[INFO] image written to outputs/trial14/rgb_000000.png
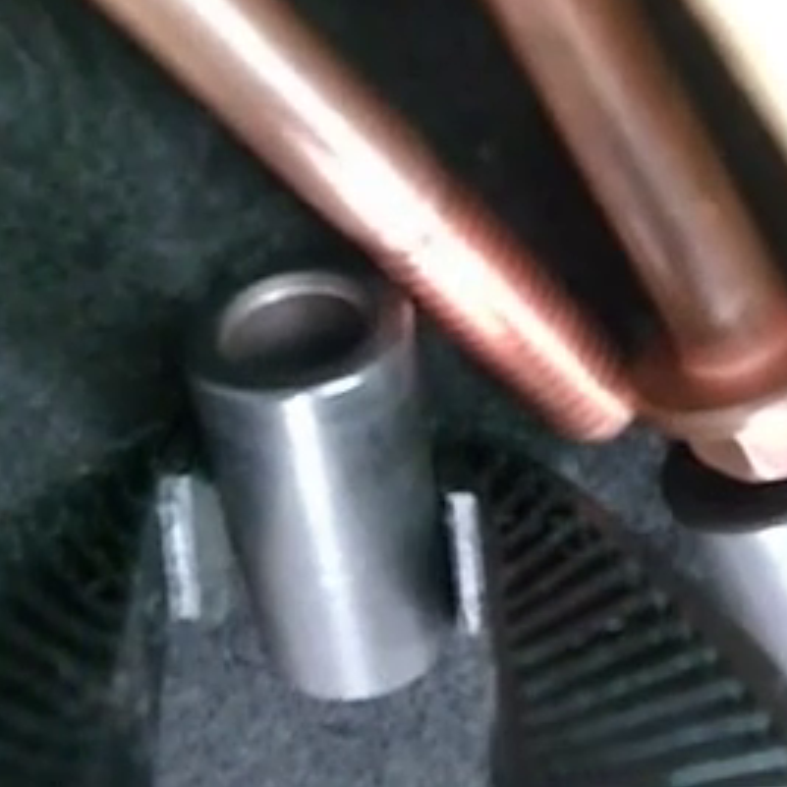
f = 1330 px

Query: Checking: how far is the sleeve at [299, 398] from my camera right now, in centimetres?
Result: 10.8cm
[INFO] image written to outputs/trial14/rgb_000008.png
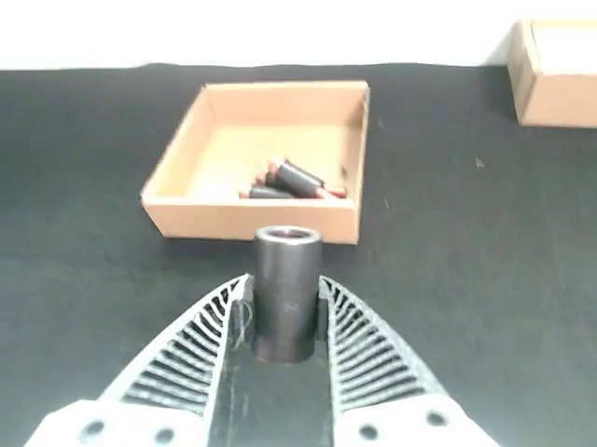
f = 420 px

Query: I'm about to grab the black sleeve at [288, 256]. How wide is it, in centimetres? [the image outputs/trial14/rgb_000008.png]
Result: 1.8cm
